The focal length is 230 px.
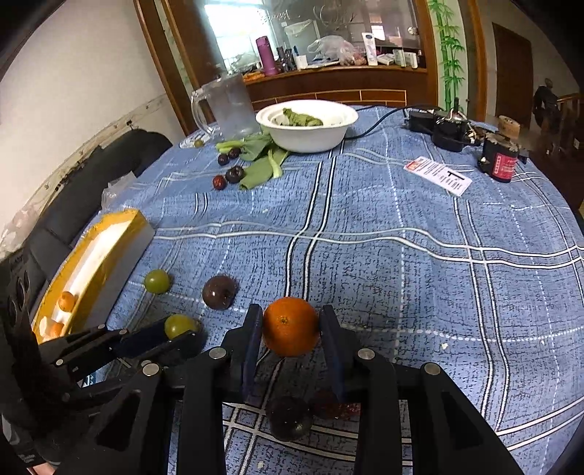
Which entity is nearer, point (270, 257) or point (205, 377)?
point (205, 377)

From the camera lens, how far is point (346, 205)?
8.38 inches

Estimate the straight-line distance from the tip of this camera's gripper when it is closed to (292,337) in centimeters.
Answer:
2.0

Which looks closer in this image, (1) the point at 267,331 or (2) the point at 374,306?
(1) the point at 267,331

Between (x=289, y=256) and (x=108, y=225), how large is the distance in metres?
0.320

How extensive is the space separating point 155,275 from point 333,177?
22.2cm

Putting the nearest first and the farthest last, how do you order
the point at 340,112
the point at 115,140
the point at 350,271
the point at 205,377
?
the point at 205,377, the point at 350,271, the point at 340,112, the point at 115,140

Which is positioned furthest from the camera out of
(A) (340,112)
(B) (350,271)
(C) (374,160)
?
(A) (340,112)

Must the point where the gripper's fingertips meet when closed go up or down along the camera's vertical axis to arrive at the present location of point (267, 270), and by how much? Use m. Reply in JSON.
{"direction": "up", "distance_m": 0.022}

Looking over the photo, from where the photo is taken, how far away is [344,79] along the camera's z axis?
2.349ft

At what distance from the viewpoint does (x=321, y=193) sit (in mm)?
235

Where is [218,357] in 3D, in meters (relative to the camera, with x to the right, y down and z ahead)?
(-0.025, 0.038, 0.072)

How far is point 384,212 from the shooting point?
0.191m

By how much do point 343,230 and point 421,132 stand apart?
0.286 m

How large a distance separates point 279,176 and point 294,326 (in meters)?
0.212

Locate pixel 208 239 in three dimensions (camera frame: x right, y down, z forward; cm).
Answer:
(-8.5, -1.4, 22.7)

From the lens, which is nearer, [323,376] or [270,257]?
[323,376]

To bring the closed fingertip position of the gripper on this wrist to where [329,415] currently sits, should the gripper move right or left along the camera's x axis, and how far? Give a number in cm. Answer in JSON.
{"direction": "right", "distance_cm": 2.0}

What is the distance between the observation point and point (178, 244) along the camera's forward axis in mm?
238

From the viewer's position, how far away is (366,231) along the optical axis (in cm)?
17.9

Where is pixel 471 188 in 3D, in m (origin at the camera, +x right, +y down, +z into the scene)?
(0.219, -0.076, 0.193)

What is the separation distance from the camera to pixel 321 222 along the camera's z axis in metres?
0.205

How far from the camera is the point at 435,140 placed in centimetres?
26.5

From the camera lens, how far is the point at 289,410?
0.320 feet

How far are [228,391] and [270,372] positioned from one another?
0.249 feet

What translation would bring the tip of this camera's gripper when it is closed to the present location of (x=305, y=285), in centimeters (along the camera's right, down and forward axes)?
(1.1, -1.3, 2.9)

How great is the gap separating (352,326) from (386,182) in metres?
0.168
